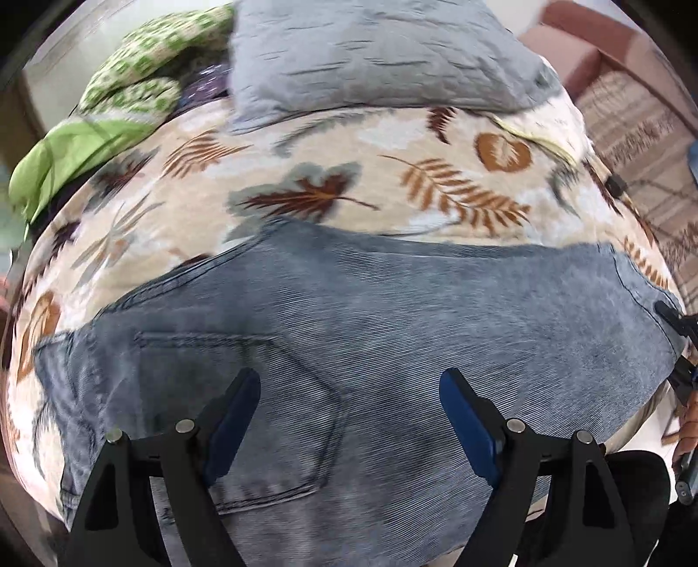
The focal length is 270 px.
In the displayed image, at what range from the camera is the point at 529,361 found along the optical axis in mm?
157

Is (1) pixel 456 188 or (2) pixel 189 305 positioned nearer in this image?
(2) pixel 189 305

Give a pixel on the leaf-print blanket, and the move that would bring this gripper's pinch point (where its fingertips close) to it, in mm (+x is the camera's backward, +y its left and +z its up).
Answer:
(306, 144), offset (-182, 56, 243)

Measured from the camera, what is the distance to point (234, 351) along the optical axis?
15.6 centimetres

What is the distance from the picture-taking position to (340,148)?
0.304m

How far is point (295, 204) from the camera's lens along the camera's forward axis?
25.0cm

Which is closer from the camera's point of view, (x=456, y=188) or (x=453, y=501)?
(x=453, y=501)

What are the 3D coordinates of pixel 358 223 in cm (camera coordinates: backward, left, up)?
(-23.4, -0.9, 6.9)

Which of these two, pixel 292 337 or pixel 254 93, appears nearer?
pixel 292 337

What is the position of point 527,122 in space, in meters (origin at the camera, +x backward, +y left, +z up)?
(-0.337, -0.341, 0.338)

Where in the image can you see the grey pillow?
[375,52]

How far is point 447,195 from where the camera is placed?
262 millimetres

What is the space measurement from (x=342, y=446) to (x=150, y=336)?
13.7 cm

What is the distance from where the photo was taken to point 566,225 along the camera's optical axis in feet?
0.703

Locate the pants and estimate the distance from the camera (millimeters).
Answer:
(393,332), 172 millimeters

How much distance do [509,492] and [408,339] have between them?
12.7cm

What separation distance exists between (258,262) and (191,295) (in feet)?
0.183

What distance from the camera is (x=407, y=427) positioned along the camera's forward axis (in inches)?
5.56

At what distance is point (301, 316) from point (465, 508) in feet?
0.526

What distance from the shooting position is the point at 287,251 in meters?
0.188
